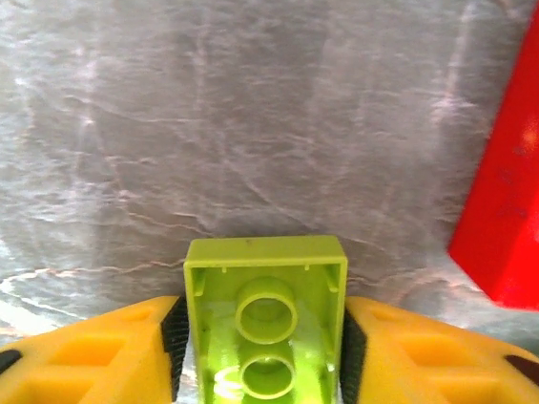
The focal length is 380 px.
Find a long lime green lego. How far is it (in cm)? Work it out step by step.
Position in the image: (266, 294)
Opposite edges: (190, 319), (342, 319)
Apparent size = 342 - 190 = 152 px
Real size ≈ 3.2 cm
Distance = focal length · real size / apparent size = 380 · 3.2 / 152 = 8.0 cm
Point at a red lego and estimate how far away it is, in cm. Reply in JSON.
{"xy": [508, 239], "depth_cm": 7.0}
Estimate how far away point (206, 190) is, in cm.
8.2
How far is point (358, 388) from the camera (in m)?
0.079
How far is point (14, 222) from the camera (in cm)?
8.4
